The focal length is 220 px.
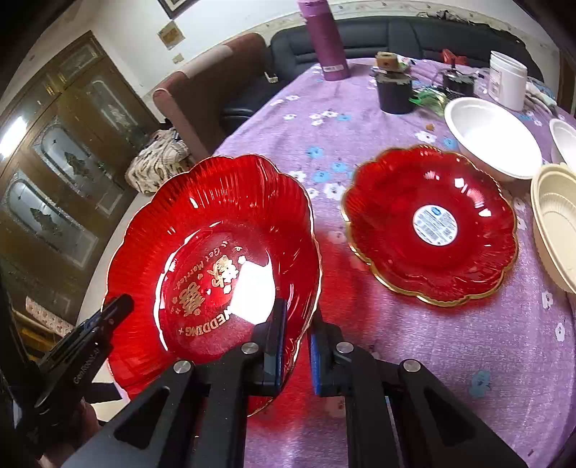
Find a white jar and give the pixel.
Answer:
(508, 82)

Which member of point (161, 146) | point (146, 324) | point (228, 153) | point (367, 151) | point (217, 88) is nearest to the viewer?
point (146, 324)

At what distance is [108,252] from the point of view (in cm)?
202.5

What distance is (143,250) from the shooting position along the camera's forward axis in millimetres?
186

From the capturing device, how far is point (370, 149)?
0.802 feet

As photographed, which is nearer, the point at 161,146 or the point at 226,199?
the point at 226,199

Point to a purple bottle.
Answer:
[325, 39]

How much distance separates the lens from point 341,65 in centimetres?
36.4

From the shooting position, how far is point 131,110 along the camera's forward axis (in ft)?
6.63

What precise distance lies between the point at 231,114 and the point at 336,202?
125.2 cm

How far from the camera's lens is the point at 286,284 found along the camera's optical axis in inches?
5.57

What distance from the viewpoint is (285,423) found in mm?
127

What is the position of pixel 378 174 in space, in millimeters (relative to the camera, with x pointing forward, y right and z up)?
(196, 82, 71)

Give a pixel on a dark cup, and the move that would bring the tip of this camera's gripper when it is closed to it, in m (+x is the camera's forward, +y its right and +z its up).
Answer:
[394,93], offset (0.112, 0.145, 0.262)

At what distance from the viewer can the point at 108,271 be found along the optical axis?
162 mm

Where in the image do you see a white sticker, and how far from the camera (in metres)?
(428, 223), 0.175 metres

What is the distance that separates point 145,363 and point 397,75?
0.47 metres

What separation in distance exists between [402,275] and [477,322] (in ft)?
0.26

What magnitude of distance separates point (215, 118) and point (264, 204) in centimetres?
134.8

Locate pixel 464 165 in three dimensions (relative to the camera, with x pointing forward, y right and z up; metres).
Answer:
(0.159, 0.167, 0.081)

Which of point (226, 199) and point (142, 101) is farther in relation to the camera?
point (142, 101)
